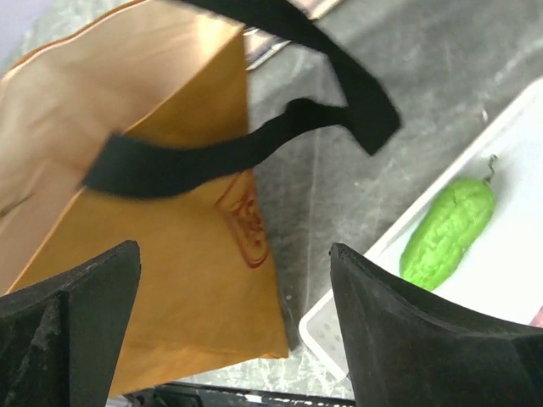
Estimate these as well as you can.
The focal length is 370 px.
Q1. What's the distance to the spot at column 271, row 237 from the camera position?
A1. 468 millimeters from the camera.

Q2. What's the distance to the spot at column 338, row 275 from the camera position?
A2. 137 millimeters from the camera.

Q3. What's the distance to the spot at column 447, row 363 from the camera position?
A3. 63 millimeters from the camera.

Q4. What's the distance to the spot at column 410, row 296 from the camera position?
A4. 90 millimeters from the camera.

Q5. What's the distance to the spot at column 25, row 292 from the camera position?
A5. 88 millimeters from the camera.

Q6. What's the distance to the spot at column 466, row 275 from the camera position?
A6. 356 millimeters from the camera.

